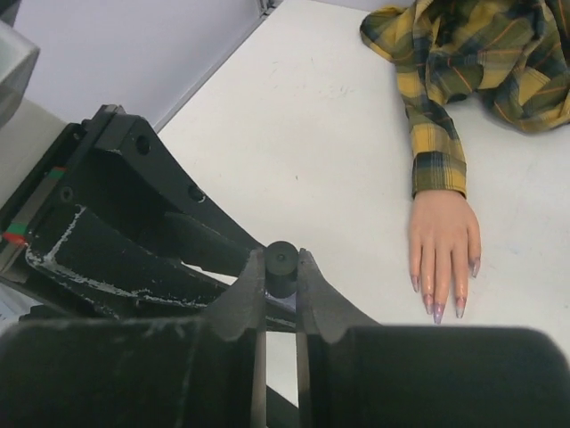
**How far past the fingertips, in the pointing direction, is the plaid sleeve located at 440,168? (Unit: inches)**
~10.4 in

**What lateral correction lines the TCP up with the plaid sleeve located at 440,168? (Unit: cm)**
right: 20.8 cm

